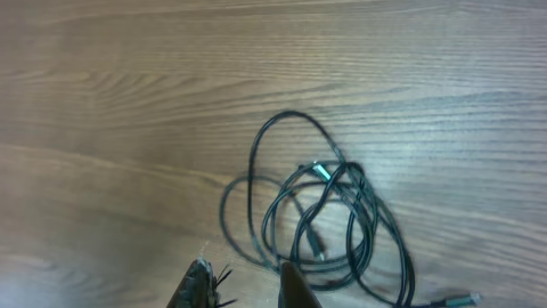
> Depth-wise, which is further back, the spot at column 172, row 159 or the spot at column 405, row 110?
The spot at column 172, row 159.
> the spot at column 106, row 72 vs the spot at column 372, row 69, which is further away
Probably the spot at column 106, row 72.
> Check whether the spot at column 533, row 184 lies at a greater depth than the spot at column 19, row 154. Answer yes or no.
no
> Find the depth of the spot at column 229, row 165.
The camera is 45.1 cm from the spot at column 229, row 165.
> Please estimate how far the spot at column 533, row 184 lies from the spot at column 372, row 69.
Approximately 18.9 cm.
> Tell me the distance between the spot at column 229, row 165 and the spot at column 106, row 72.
Around 24.5 cm.
